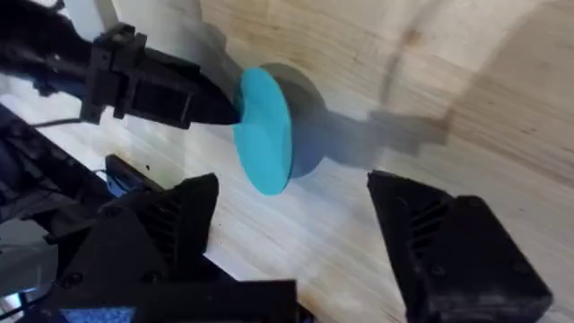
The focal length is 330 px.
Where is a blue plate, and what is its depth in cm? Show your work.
Location: (262, 133)
Endpoints: (259, 68), (266, 194)
Size in the image = √((266 - 259)² + (194 - 68)²) = 126 px
Real size ≈ 11.4 cm
Distance from the camera = focal length · real size / size in the image = 330 · 11.4 / 126 = 29.9 cm
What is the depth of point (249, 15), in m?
0.29
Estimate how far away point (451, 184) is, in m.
0.25
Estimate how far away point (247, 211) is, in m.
0.39
